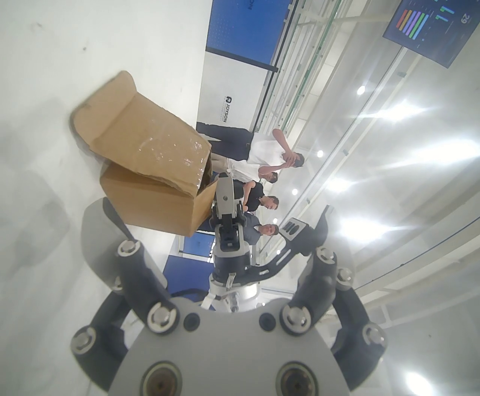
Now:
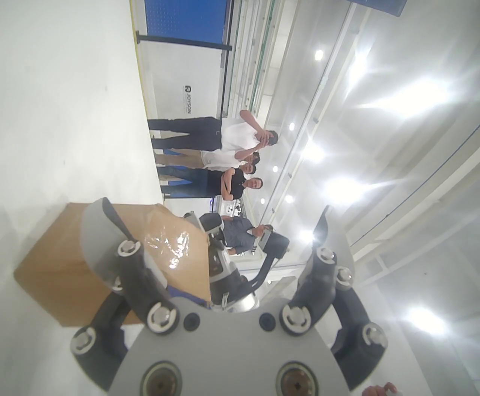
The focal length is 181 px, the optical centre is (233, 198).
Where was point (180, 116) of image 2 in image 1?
[216, 123]
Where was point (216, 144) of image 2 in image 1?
[243, 155]
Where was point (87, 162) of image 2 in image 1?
hidden
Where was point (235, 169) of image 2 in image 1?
[256, 183]
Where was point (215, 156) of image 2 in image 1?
[240, 166]
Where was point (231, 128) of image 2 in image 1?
[260, 143]
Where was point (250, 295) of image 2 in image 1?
[255, 284]
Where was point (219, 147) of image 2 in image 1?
[246, 158]
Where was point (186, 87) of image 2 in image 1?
[228, 98]
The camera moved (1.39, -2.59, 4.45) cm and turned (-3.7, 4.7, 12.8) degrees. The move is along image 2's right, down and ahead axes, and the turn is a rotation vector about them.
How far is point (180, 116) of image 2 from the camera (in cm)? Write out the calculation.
In image 1: (216, 123)
Lens distortion: small
With the camera's turn undone = (216, 123) rotated by (3.7, -4.7, -12.8) degrees = (182, 115)
Shift in x = 182 - 180 = 2 px, too small to triangulate
Depth by eye ≈ 286.7 cm
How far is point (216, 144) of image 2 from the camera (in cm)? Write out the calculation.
In image 1: (243, 155)
Lens distortion: small
With the camera's turn undone = (243, 155) rotated by (3.7, -4.7, -12.8) degrees = (217, 143)
Shift in x = 217 - 216 = 1 px, too small to triangulate
Depth by eye ≈ 204.8 cm
